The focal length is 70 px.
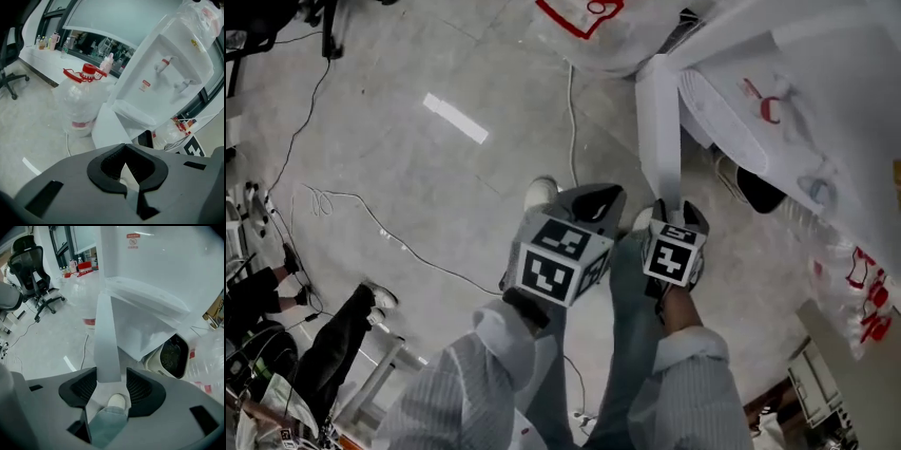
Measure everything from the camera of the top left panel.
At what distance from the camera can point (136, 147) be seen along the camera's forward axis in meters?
0.090

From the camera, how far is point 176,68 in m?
0.141

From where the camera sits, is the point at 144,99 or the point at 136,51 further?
the point at 144,99

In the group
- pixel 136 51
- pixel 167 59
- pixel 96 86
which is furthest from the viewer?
pixel 96 86

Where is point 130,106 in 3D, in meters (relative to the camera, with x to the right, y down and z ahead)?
(0.084, -0.027, 0.291)

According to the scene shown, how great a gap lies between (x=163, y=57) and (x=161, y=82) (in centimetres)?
9.3

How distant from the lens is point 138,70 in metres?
0.198

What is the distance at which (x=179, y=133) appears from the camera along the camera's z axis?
369 mm

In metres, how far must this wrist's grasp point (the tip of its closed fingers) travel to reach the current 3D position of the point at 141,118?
0.193

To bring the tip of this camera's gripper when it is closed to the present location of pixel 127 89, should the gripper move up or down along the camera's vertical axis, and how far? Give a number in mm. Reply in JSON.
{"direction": "up", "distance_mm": 144}

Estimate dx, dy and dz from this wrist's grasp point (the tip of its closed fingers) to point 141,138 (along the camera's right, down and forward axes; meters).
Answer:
(0.252, 0.212, 0.476)

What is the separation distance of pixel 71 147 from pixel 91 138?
17.9 cm

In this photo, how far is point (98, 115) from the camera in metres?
0.390

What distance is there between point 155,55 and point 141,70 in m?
0.075

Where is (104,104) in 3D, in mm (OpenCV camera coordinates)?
(-41, -39, 337)

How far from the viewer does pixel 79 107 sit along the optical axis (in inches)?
11.88

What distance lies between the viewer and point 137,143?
447 millimetres

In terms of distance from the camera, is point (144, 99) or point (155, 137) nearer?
point (144, 99)

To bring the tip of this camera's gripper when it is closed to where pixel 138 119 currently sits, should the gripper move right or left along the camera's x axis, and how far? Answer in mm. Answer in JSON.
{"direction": "right", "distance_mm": 85}

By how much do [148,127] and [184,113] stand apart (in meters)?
0.756

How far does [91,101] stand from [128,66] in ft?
0.705

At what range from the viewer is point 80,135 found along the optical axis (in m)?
0.475

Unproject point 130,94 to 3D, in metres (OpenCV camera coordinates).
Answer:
(0.078, -0.074, 0.268)

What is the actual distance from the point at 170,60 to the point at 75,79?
0.337 metres

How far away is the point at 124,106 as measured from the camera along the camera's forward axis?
0.909 feet

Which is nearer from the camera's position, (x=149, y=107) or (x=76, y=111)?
(x=149, y=107)

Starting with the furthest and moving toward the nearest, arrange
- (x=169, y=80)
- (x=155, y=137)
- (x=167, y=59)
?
(x=155, y=137) → (x=169, y=80) → (x=167, y=59)
